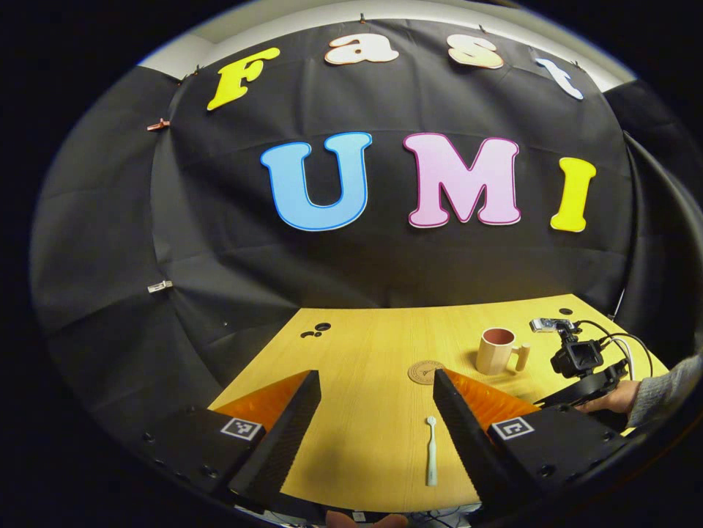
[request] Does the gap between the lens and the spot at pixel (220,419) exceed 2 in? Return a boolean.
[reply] True
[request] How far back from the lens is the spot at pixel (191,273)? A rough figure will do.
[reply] 27 in.
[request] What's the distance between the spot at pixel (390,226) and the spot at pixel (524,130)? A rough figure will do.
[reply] 23 in.
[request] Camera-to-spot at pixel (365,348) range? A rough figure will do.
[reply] 24 in.
